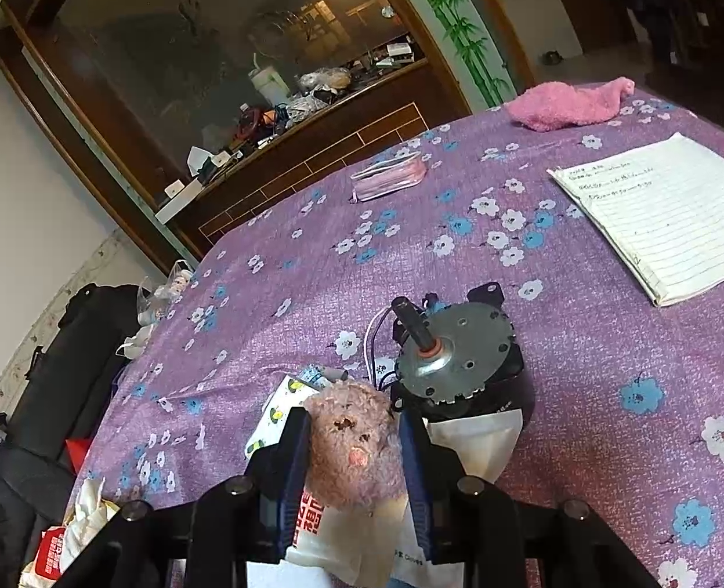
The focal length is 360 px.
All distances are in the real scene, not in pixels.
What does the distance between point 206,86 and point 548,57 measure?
135.48 inches

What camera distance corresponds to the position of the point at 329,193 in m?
0.550

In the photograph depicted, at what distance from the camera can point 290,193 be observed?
1171 mm

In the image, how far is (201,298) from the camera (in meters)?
0.537

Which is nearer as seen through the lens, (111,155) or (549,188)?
(549,188)

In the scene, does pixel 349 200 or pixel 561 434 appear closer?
pixel 561 434

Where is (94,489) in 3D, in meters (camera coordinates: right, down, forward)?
(-0.243, 0.170, 0.219)

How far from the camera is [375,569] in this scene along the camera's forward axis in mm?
104

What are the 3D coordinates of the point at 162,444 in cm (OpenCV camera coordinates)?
(-20.5, 15.0, 30.1)

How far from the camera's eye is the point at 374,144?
1.047 meters

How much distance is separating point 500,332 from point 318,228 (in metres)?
0.367

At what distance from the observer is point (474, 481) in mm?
75

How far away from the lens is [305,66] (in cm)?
105.1

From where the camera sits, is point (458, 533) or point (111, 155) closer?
point (458, 533)

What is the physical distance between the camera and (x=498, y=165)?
35.7 cm

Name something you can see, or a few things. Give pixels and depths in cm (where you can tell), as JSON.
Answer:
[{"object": "small pink plush toy", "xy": [356, 449], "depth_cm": 12.2}, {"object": "lined notepad", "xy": [676, 216]}, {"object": "pink towel", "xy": [569, 103], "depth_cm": 34.5}, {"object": "grey motor", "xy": [455, 360], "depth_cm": 14.8}]

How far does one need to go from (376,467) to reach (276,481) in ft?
0.172

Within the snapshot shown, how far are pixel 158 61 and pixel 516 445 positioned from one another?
166.9cm
